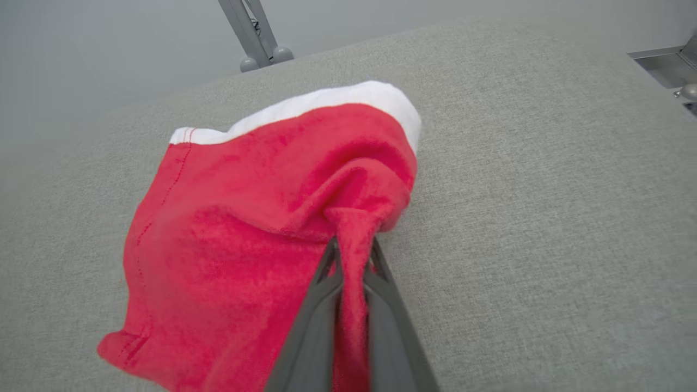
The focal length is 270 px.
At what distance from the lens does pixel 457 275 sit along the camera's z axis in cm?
14.8

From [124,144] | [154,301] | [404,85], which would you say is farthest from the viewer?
[124,144]

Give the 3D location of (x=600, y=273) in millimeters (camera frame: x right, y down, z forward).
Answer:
(135, 41, 137)

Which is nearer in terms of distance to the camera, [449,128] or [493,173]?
[493,173]

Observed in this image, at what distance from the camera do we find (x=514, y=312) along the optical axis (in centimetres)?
13.5

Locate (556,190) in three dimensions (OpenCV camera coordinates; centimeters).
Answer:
(13.1, -0.3, 16.3)

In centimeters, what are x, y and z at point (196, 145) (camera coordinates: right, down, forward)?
(-9.3, -3.1, 16.7)

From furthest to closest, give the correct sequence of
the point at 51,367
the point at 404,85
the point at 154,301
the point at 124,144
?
the point at 124,144
the point at 404,85
the point at 51,367
the point at 154,301

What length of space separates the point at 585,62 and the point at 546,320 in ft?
0.713

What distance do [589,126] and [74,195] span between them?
1.406 ft

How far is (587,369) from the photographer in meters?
0.119

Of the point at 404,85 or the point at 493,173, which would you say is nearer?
the point at 493,173

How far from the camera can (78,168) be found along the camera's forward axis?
26.3 centimetres

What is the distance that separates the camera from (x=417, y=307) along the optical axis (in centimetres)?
14.3

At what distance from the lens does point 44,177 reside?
26.9 cm

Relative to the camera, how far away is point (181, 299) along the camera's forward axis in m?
0.123

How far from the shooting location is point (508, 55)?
0.800 feet

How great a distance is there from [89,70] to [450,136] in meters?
0.710

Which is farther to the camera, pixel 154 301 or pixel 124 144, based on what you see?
pixel 124 144

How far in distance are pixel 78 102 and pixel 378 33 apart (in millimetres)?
675

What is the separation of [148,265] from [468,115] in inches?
9.09

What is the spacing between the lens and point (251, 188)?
0.134 m

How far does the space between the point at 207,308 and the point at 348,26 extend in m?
0.563
